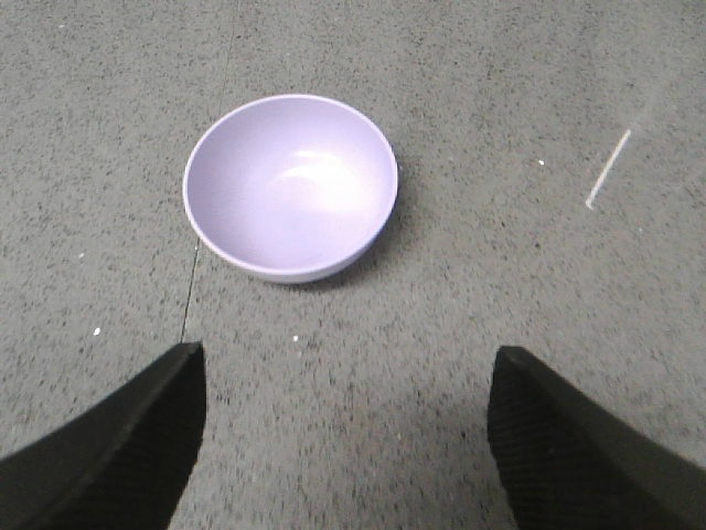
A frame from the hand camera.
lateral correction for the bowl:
left by 41 mm
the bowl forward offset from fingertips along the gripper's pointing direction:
280 mm
